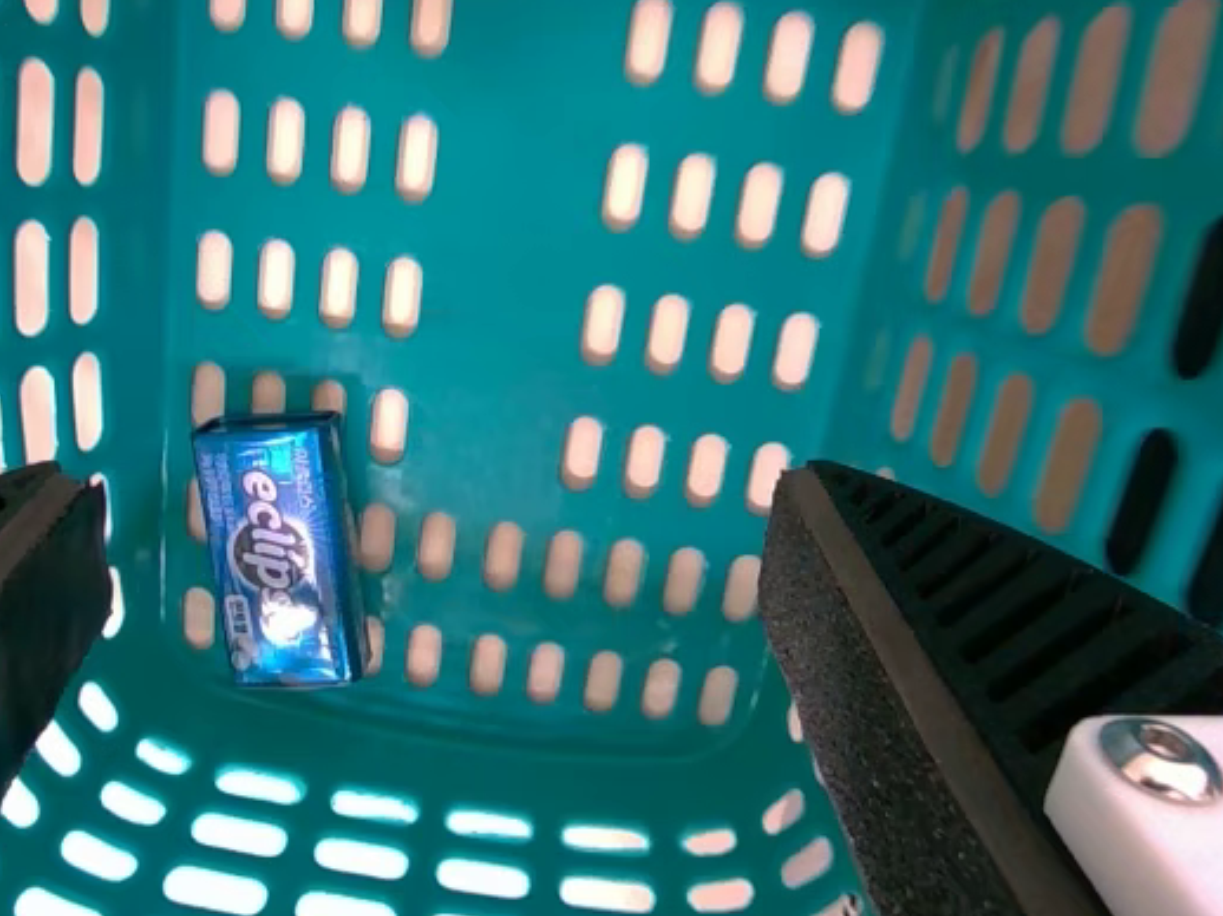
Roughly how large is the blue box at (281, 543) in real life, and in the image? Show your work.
True size ≈ 7.9 cm
Endpoints: (264, 415), (300, 684)
Apparent size = √((300 − 264)² + (684 − 415)²) = 271 px
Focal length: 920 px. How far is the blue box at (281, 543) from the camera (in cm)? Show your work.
Distance = focal length × true size / apparent size = 920 × 7.9 / 271 = 26.8 cm
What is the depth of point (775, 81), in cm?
23.6
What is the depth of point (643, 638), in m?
0.280
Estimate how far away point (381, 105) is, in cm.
24.4
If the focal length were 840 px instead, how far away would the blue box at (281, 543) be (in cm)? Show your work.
Distance = focal length × true size / apparent size = 840 × 7.9 / 271 = 24.5 cm
